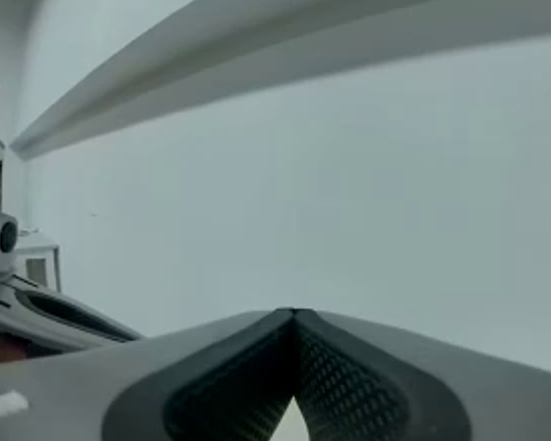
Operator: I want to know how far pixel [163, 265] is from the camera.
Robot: 90 centimeters, roughly.
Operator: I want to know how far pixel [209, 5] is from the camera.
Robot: 53 centimeters, roughly.
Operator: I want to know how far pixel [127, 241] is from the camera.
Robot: 104 centimeters, roughly.
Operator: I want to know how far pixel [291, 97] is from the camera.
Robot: 57 centimeters, roughly.
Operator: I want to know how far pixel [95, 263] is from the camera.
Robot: 127 centimeters, roughly.
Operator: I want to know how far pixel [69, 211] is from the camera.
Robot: 151 centimeters, roughly.
